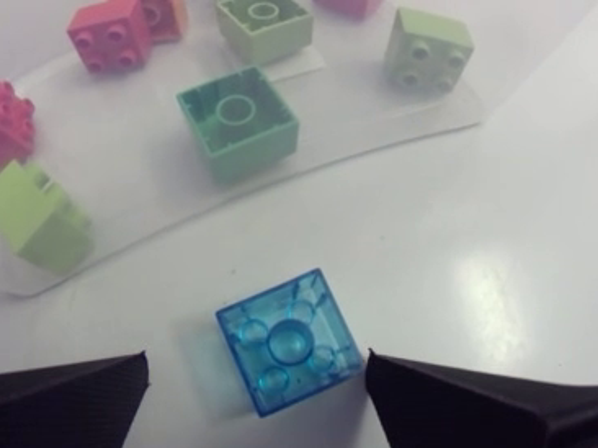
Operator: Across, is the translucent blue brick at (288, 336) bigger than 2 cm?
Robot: yes
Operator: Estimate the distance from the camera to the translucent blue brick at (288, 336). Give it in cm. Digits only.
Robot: 9.8
